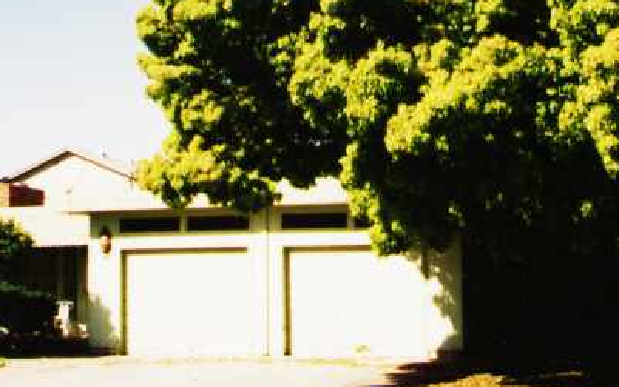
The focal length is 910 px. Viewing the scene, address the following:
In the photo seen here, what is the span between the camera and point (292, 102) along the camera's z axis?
1295 centimetres

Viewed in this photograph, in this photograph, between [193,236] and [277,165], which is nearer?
[277,165]

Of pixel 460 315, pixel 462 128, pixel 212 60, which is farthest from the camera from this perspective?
pixel 460 315

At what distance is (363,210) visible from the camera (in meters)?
14.0

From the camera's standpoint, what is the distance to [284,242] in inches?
761

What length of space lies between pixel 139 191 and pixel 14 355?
14.8 ft

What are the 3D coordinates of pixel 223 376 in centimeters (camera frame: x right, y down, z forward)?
(-154, 328, 1651)

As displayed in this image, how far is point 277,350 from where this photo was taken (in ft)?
63.2

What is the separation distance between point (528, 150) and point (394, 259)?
767 cm

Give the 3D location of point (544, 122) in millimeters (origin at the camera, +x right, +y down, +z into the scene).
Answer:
(2786, -843, 10706)

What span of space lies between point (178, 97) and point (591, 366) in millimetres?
8603

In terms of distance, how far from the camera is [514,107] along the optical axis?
10.7 meters

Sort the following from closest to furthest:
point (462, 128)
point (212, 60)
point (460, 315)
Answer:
point (462, 128)
point (212, 60)
point (460, 315)

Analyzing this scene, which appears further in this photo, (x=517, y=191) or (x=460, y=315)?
(x=460, y=315)

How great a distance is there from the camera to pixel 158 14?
13.6 m

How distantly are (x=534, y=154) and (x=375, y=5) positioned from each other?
2749mm

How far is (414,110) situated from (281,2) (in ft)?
9.24

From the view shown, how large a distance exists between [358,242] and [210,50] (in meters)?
6.95

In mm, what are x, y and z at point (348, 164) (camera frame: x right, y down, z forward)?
(511, -388, 12064)

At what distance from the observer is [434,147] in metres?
10.9

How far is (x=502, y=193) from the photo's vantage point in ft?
38.5

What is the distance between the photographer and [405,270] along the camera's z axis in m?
18.5
